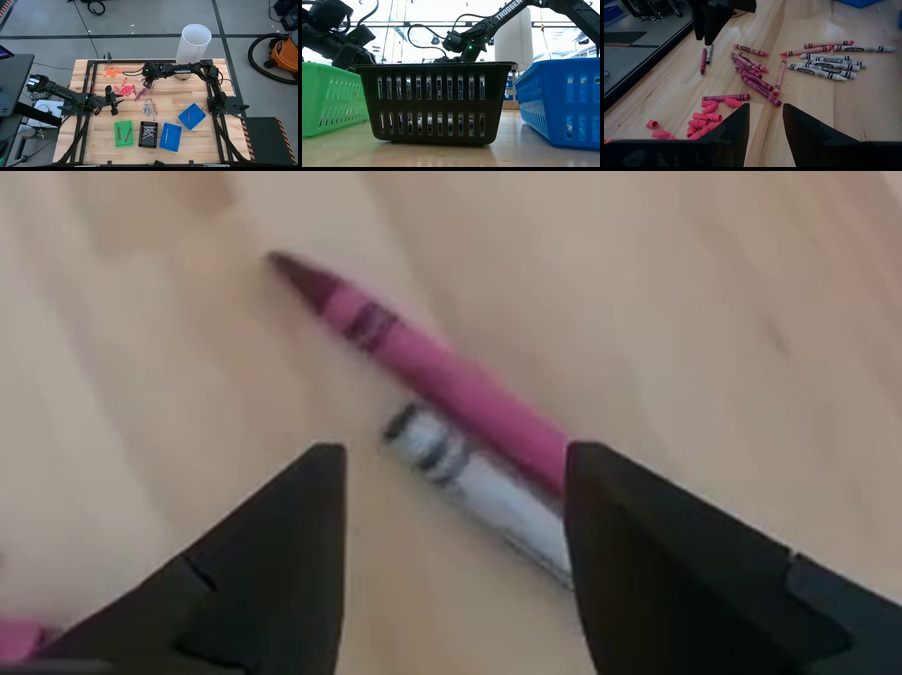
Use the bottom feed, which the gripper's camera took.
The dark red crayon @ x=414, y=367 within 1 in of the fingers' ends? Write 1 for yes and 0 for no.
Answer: 0
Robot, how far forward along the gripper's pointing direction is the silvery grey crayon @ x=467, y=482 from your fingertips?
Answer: 40 mm.
